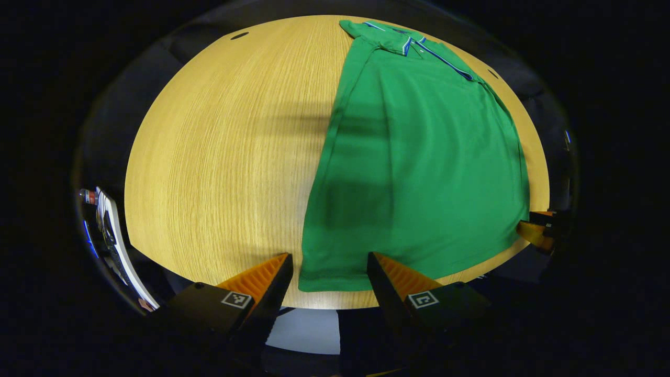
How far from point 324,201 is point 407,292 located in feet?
0.328

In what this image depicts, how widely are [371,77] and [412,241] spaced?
0.674 feet

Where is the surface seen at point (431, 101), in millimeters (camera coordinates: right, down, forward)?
(117, -124, 148)

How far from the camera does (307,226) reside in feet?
0.442

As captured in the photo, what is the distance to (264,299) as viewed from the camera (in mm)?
71

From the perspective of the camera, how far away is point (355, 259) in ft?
0.439

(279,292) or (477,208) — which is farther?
(477,208)

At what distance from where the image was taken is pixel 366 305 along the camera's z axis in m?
0.136

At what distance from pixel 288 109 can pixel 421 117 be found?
0.459ft

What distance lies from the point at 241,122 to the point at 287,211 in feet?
0.380

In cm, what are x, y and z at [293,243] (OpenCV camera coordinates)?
(-3.5, 4.9, 13.4)

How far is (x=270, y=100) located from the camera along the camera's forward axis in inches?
5.69

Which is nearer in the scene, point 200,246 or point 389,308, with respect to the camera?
point 389,308

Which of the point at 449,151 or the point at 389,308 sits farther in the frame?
the point at 449,151

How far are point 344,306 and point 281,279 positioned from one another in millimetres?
85

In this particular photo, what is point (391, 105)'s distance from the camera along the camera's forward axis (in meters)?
0.147

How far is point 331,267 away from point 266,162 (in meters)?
0.119

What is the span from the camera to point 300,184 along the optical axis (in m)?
0.138

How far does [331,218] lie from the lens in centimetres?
13.6

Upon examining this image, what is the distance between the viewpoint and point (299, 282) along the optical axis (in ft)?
0.427

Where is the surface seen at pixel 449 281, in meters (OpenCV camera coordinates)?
(0.137, 0.120, 0.136)
